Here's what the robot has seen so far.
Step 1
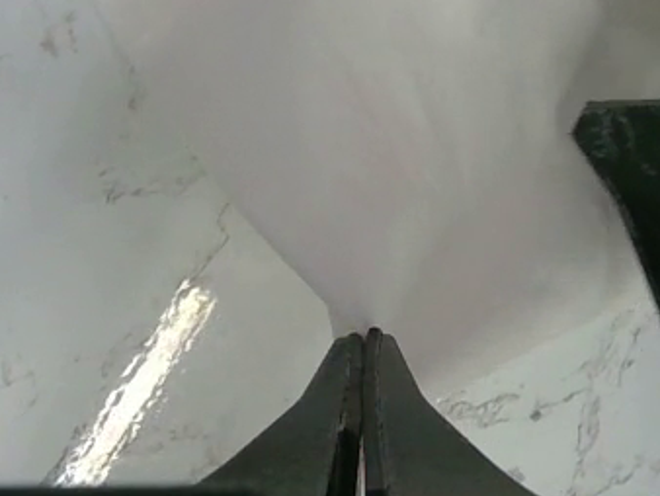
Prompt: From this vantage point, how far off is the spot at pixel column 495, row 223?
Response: 24.7 cm

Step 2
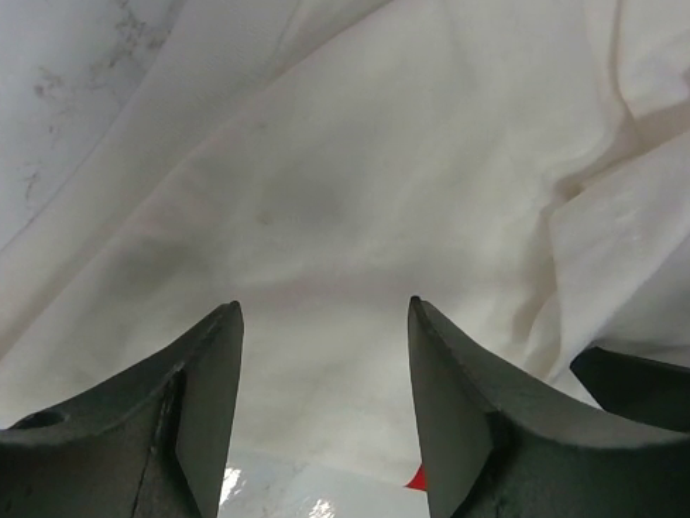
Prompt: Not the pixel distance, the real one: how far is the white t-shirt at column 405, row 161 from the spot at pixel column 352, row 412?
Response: 9.7 cm

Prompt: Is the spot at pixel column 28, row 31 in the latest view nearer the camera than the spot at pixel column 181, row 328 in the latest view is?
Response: yes

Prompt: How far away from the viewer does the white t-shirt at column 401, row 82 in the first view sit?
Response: 22.4 cm

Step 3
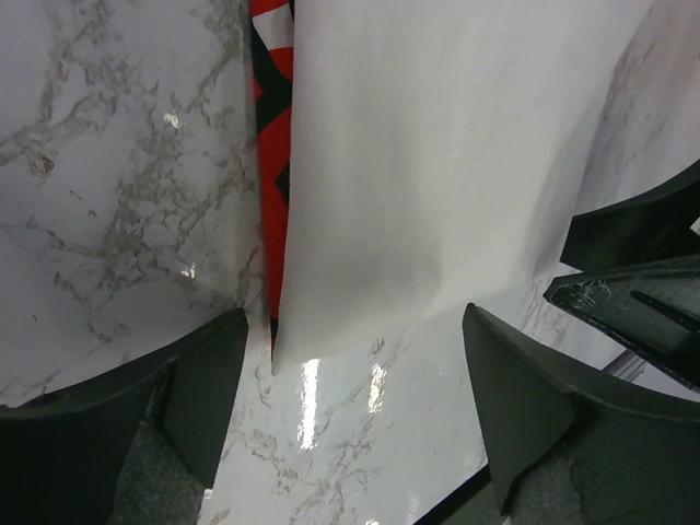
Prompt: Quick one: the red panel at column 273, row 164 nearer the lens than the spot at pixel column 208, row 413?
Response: no

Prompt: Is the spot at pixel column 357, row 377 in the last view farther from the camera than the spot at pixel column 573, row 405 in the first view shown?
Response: no

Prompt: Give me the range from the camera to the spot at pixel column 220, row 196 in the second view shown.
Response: 15.1 cm

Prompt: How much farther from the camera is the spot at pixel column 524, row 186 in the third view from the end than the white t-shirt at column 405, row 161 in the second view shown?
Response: 7.7 cm

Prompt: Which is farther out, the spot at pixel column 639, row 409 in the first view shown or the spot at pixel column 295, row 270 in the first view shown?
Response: the spot at pixel column 639, row 409 in the first view shown

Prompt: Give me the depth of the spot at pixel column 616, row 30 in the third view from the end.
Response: 25.0 cm

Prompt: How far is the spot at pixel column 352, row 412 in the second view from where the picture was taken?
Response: 20.9 cm

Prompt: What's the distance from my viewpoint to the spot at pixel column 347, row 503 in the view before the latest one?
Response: 23.2 cm

